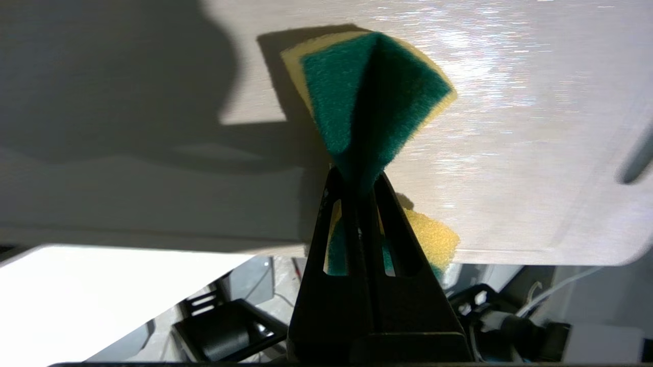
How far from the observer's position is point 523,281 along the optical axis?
774 mm

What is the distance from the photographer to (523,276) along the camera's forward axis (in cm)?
76.8

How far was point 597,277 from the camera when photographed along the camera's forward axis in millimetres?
901

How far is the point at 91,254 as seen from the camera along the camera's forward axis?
22.5 centimetres

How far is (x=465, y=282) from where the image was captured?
1.921 ft

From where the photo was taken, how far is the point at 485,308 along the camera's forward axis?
0.550m
